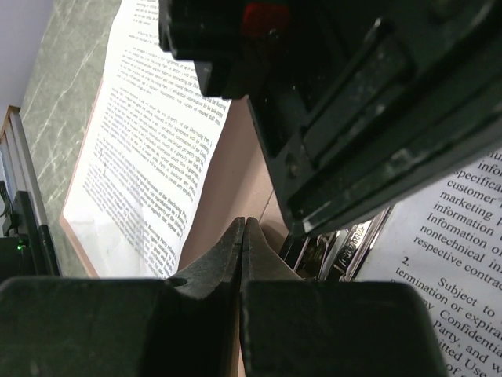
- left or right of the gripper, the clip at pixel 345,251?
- Right
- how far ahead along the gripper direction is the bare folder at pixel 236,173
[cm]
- Approximately 2.9 cm
